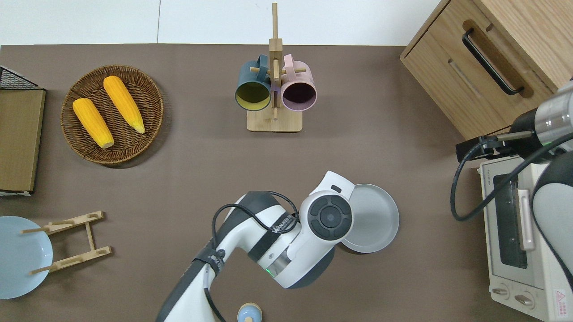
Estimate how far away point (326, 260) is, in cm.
49.3
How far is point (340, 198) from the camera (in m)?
0.47
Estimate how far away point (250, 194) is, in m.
0.52
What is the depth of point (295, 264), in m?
0.48
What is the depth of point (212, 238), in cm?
46.6
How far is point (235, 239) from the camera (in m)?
0.47
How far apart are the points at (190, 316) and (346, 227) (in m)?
0.24
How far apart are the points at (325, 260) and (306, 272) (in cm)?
3.6
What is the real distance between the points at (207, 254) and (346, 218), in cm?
20.8
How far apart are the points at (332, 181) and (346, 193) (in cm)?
3.6
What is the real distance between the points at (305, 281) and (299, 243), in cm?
6.6
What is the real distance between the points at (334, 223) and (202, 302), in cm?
20.8
